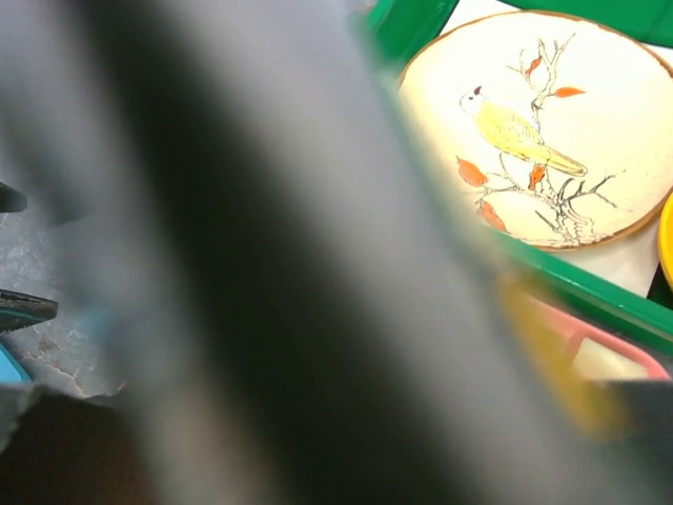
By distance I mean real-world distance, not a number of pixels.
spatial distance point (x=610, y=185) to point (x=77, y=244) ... 41.0 cm
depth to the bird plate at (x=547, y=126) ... 29.7 cm
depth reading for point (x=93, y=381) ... 30.0 cm
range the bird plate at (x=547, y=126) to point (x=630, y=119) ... 5.3 cm
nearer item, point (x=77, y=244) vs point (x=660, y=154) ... point (x=660, y=154)
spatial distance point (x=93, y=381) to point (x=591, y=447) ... 34.1 cm
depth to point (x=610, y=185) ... 27.1 cm
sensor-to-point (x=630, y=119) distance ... 28.3 cm
